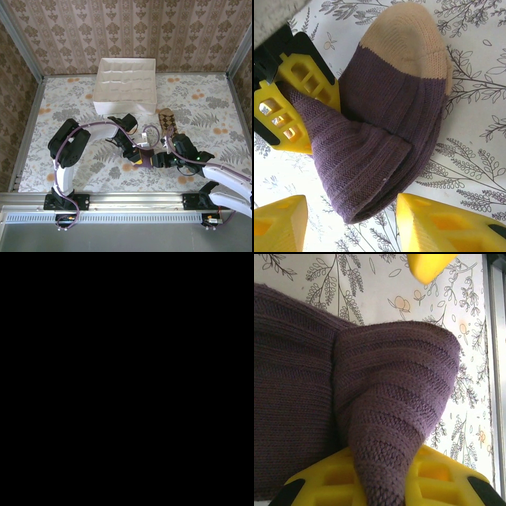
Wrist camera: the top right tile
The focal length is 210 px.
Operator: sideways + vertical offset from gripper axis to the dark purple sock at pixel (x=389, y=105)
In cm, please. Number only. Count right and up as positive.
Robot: [2.6, 2.7]
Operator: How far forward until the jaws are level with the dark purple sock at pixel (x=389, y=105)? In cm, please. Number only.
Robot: 5.8
